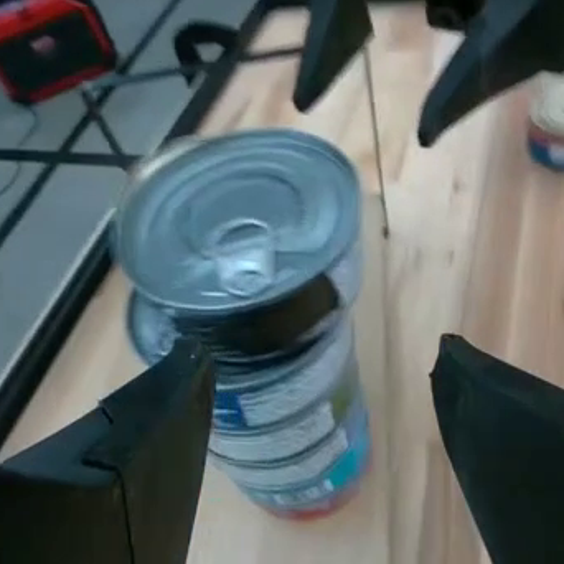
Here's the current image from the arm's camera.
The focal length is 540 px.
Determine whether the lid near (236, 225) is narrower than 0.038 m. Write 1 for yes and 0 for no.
0
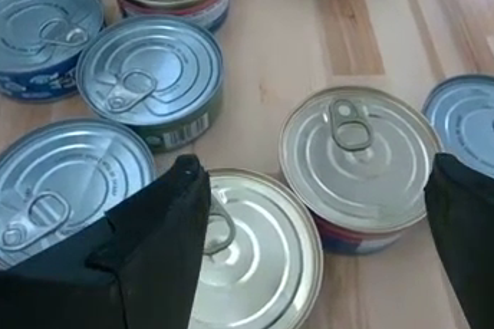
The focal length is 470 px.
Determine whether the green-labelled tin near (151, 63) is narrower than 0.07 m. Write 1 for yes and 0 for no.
0
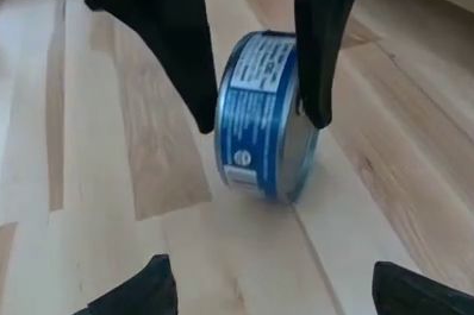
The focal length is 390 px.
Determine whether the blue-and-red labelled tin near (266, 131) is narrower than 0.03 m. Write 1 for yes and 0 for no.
0
